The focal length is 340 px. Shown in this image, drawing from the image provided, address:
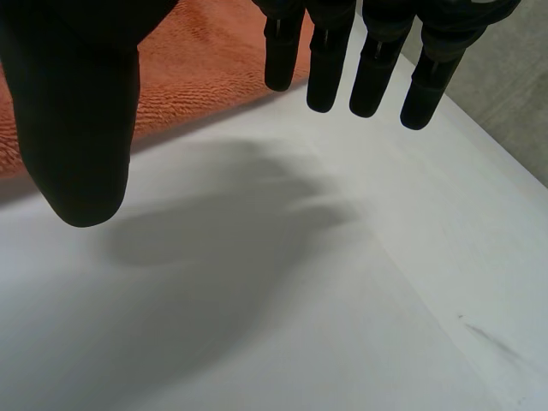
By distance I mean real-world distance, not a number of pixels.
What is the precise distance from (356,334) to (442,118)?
17.28 inches

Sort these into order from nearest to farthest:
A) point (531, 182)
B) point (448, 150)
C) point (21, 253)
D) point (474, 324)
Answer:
1. point (21, 253)
2. point (474, 324)
3. point (448, 150)
4. point (531, 182)

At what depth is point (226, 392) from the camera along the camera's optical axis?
126mm

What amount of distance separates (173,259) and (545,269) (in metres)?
0.348

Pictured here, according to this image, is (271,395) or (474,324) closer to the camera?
(271,395)

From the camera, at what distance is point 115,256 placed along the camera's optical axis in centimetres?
13.9

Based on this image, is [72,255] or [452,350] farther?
[452,350]

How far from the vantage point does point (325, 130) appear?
0.272 meters

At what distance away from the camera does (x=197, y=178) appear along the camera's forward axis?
18.2cm

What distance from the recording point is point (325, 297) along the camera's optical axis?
0.168 m

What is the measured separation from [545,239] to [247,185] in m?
0.370

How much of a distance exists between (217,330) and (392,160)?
0.744 feet

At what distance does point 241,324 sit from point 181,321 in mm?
25

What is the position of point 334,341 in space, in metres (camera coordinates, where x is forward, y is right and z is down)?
(0.156, 0.029, 0.064)

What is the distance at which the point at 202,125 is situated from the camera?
8.27 inches

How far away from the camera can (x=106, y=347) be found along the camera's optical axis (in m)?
0.121

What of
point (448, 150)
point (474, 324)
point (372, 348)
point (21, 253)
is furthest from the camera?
point (448, 150)

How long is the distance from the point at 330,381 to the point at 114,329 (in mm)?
91

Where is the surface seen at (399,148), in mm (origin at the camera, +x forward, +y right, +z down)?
(325, 124, -52)

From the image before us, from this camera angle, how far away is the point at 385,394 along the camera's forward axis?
5.96 inches

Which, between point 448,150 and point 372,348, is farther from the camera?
point 448,150

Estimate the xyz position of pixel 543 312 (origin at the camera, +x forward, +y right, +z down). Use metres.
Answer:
(0.258, 0.210, 0.085)

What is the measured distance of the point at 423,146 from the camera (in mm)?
364
